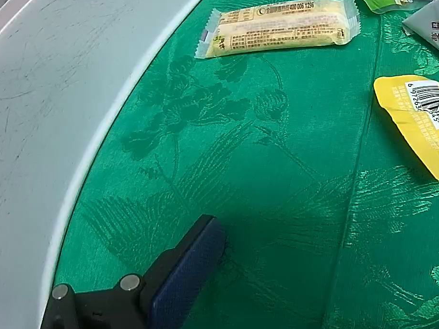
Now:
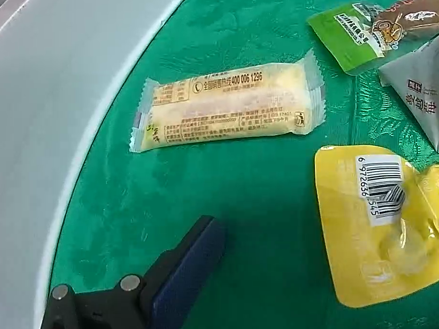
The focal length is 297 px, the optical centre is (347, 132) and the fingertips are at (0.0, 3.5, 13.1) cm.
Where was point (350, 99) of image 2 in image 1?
[377, 30]
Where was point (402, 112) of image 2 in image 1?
[418, 41]
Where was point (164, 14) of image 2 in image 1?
out of view
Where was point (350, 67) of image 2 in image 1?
[376, 8]
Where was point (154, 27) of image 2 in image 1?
out of view
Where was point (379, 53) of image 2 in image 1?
[398, 2]
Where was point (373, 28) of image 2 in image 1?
out of view
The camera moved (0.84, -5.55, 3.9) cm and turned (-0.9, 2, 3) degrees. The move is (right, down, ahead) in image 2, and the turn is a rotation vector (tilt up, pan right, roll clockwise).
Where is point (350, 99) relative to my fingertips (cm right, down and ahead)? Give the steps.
In image 1: (377, 30)
Lens distortion: too large to triangulate
Depth by eye ≈ 15.0 cm
Right of the camera = (x - centre x) × depth / focal length = (350 - 347) × 15.0 / 297 = 0.2 cm
Down from the camera = (y - centre y) × depth / focal length = (99 - 132) × 15.0 / 297 = -1.7 cm
From the fingertips = (right, down, depth) - fingertips = (0.2, -1.7, 15.0) - (0.0, 3.5, 13.1) = (0.2, -5.2, 1.9) cm
Between the fingers? no
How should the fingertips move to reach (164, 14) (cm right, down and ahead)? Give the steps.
In image 1: out of view, so can't triangulate
Depth by eye ≈ 20.4 cm
Right of the camera ≈ -15.7 cm
Down from the camera ≈ -10.1 cm
From the fingertips = (right, down, depth) - fingertips = (-15.7, -10.1, 20.4) - (0.0, 3.5, 13.1) = (-15.7, -13.6, 7.3) cm
Between the fingers? no
